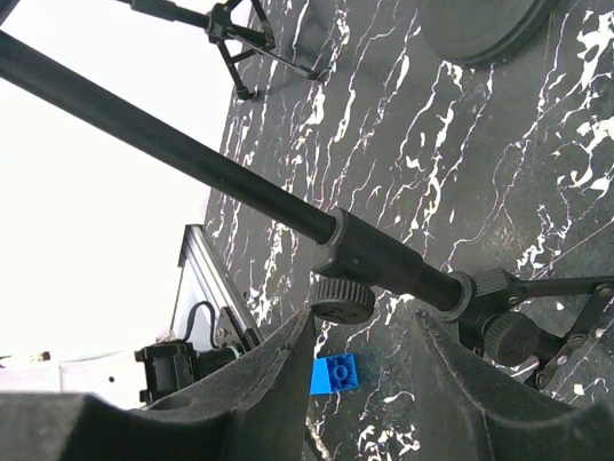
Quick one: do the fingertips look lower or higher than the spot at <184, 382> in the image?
higher
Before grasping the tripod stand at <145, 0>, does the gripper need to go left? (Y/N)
Y
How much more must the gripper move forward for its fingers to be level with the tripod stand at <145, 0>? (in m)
~0.372m
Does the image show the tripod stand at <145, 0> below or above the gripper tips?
above
